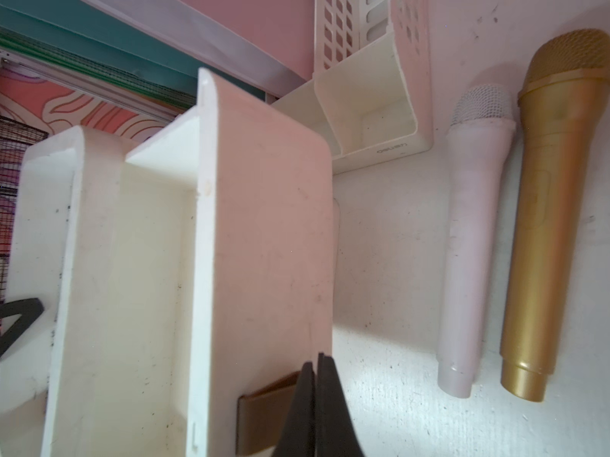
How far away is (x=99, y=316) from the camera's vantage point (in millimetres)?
180

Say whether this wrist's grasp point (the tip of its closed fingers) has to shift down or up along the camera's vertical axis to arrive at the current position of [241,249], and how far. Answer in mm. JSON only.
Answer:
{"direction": "up", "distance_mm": 43}

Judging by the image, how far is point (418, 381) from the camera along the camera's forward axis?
245mm

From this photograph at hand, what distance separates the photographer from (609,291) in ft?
0.545

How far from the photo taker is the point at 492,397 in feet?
0.672

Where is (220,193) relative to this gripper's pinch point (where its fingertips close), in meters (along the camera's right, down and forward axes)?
(-0.037, -0.063, 0.004)

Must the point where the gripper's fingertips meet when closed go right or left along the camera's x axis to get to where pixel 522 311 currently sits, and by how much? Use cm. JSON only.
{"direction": "right", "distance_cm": 15.3}

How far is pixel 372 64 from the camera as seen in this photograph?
0.232m

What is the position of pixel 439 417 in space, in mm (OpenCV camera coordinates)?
(124, 162, 230)

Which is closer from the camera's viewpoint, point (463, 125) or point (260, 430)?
point (260, 430)

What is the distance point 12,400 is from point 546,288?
493 millimetres

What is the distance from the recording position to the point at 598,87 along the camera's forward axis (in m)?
0.156

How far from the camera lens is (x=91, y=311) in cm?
17.6

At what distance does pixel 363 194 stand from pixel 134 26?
0.876 feet

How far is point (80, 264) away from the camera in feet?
0.563

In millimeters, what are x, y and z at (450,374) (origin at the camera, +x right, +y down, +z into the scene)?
(120, 111, 204)

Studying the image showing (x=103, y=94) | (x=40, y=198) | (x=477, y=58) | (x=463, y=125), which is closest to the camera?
(x=463, y=125)

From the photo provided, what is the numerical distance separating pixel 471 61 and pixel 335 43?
142 millimetres

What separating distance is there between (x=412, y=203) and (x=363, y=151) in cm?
7.2

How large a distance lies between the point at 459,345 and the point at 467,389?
0.033 metres

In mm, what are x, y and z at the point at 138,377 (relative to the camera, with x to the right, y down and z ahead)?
(-129, 109, 206)

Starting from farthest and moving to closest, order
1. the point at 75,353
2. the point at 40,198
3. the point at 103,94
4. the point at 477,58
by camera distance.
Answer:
1. the point at 103,94
2. the point at 40,198
3. the point at 477,58
4. the point at 75,353

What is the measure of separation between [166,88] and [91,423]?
0.303 meters

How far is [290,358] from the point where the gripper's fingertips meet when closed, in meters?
0.021

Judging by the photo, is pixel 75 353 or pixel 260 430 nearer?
pixel 260 430

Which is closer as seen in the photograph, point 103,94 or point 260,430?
point 260,430

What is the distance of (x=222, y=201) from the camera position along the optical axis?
0.100 meters
